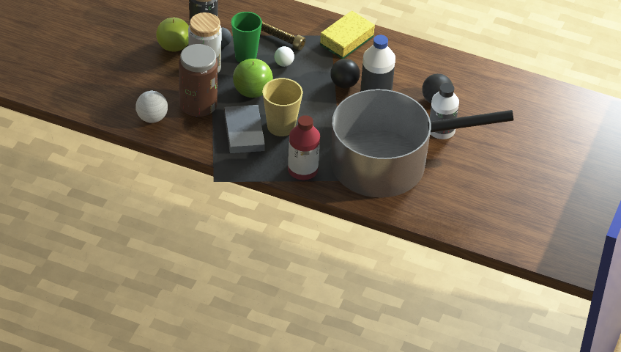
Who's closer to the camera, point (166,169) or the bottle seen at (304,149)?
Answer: The bottle seen at (304,149)
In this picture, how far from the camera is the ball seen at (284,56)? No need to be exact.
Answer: Approximately 4.1 m
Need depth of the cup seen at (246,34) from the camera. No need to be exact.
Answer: Approximately 4.1 m
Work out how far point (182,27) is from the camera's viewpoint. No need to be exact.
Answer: Approximately 4.1 m
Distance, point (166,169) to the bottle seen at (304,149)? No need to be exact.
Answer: Approximately 1.1 m
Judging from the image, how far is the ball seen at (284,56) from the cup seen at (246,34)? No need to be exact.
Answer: Approximately 0.1 m
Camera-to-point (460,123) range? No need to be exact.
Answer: Approximately 3.9 m
